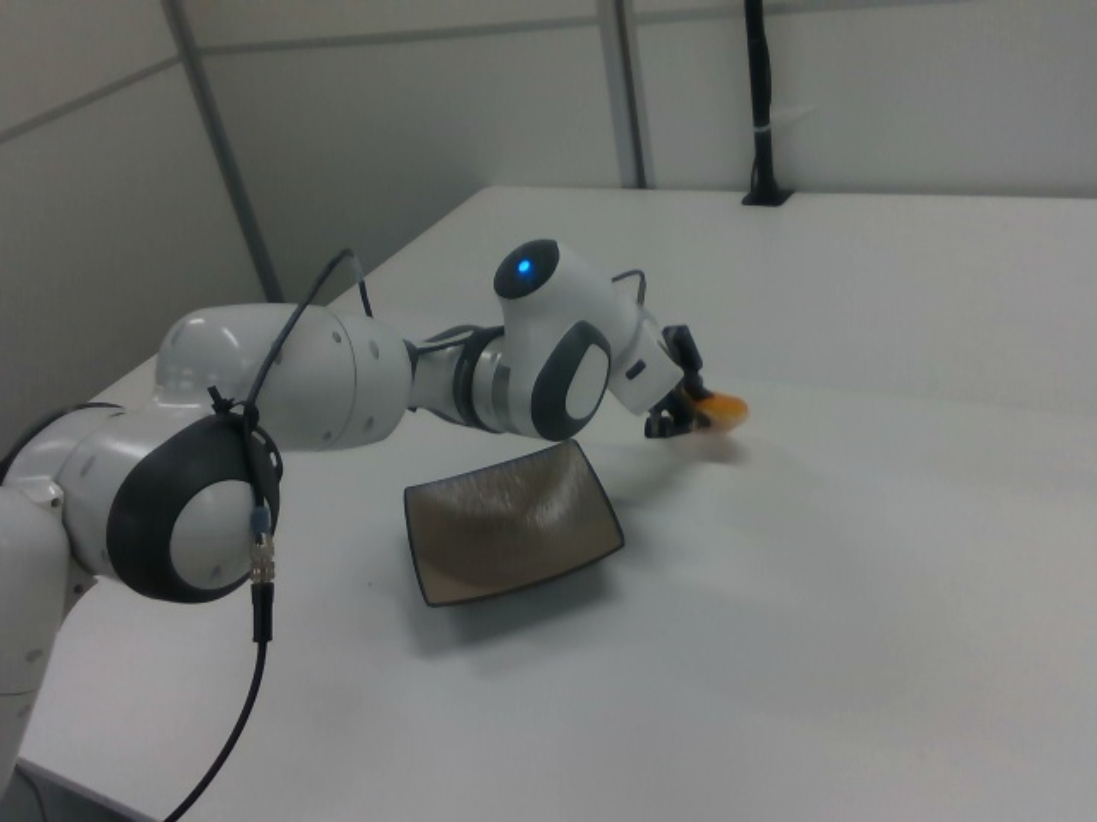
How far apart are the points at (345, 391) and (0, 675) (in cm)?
27.6
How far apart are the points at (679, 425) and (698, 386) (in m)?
0.063
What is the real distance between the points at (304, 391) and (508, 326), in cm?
26.2
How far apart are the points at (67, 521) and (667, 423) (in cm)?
63.7
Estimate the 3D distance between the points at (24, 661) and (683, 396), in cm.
70.7
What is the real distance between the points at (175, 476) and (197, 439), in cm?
3.3
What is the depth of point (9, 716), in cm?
59.9
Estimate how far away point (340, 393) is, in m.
0.733
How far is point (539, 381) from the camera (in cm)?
91.6
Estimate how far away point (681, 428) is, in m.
1.127
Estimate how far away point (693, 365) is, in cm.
116.2
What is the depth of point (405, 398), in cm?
78.2
